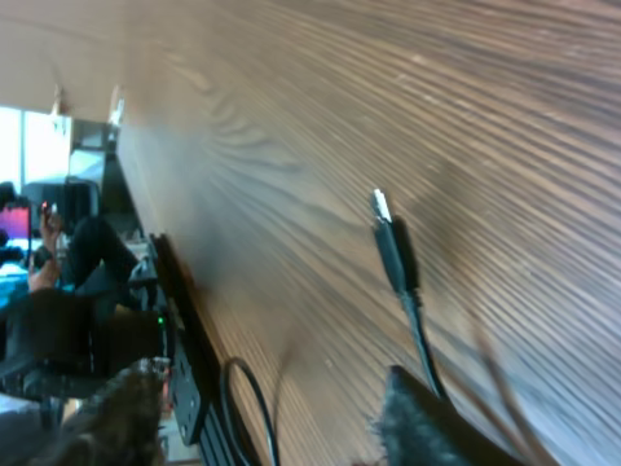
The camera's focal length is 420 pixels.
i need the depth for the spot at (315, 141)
24.9cm, roughly.

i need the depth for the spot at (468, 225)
16.6cm, roughly.

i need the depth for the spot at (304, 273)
25.7cm, roughly.

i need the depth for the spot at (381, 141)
20.5cm, roughly.

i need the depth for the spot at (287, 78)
27.4cm, roughly.

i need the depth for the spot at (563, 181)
13.9cm, roughly.

